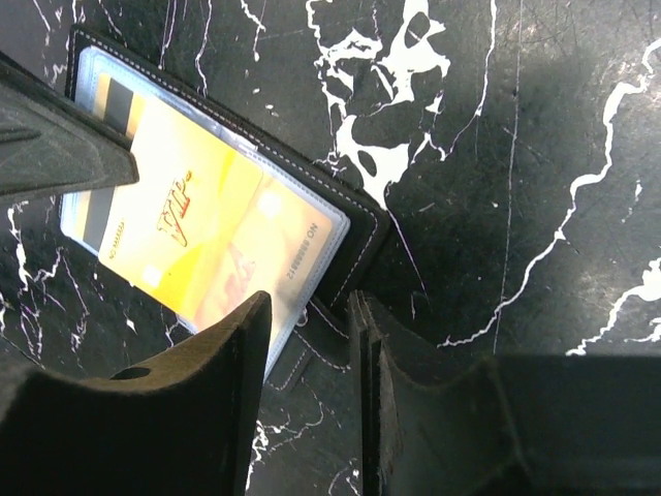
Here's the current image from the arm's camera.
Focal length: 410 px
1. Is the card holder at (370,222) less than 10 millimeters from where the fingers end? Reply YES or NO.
NO
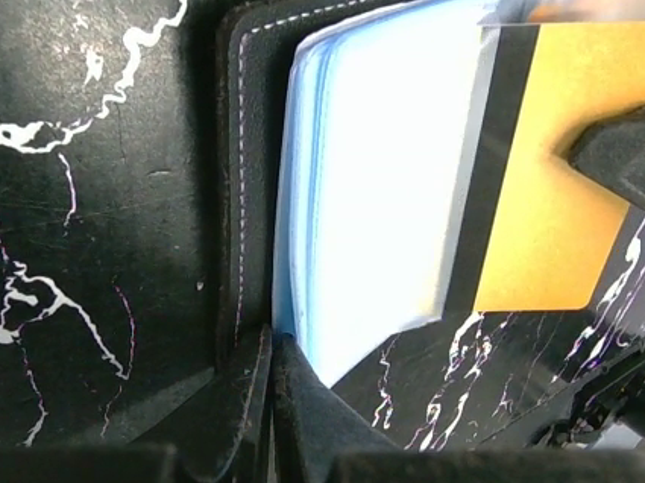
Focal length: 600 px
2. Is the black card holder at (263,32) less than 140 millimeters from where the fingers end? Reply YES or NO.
YES
